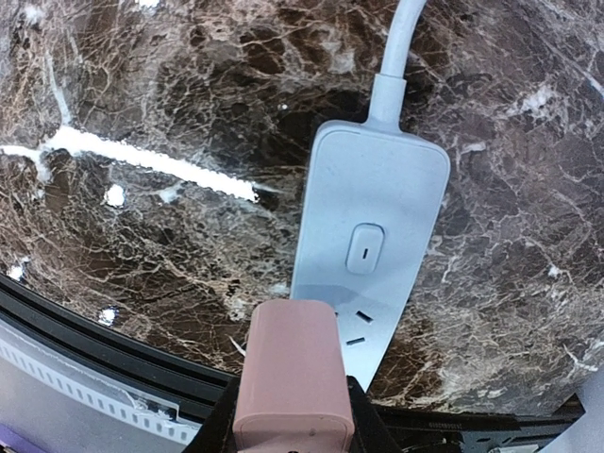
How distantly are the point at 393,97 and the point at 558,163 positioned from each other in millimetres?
93

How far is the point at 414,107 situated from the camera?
10.9 centimetres

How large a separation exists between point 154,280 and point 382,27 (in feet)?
0.495

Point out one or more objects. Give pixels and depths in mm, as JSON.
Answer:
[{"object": "small light-blue power strip", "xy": [373, 218], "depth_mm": 100}, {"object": "pink plug", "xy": [293, 363], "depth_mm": 73}]

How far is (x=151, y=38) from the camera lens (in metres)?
0.101

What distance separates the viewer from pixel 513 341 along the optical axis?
0.160 meters

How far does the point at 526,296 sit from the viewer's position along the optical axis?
0.145 m

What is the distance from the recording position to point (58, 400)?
229mm

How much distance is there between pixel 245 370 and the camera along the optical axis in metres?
0.074

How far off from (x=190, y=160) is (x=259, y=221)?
0.038 m

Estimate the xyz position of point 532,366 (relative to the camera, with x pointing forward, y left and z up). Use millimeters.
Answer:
(172, -171, -99)

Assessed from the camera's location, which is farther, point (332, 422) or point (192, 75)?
point (192, 75)

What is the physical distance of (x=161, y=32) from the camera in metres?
0.100

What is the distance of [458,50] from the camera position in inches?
3.83

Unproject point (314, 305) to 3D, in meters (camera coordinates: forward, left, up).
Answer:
(0.095, -0.007, -0.023)

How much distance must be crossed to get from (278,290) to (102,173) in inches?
3.86

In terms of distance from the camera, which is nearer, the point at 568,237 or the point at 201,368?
the point at 568,237

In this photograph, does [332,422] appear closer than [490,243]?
Yes
